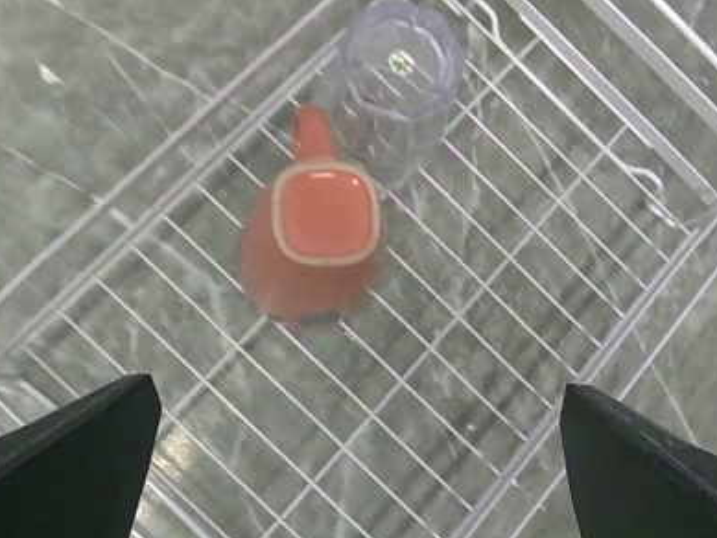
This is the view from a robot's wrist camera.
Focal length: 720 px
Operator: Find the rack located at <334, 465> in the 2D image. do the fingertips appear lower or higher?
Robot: Higher
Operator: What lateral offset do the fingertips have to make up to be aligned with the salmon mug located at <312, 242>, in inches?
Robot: Left by 1.1 in
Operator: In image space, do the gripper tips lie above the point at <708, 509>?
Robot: Yes
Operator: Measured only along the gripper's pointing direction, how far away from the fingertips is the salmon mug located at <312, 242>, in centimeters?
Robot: About 14.8 cm
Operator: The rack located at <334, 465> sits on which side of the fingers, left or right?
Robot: Left
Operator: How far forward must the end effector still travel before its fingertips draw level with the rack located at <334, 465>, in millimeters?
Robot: About 135 mm
